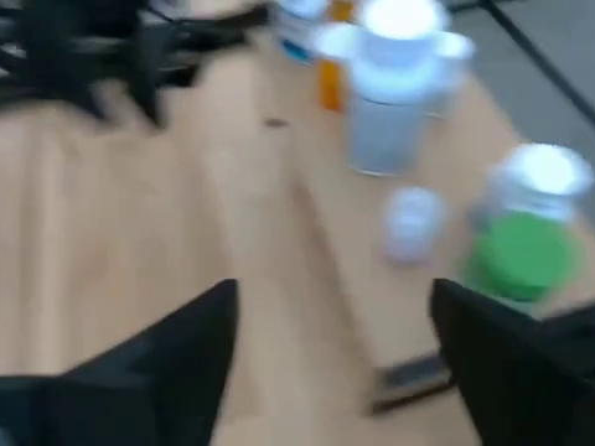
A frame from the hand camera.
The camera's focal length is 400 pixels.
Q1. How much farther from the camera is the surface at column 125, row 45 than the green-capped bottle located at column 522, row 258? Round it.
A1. 0.06 metres farther.

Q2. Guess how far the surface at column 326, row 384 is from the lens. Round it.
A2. Estimated at 0.40 metres.

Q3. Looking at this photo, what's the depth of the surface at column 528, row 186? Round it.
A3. The camera is 0.24 metres from the surface at column 528, row 186.

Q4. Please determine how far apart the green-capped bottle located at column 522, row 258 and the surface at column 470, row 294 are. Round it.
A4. Looks like 0.15 metres.

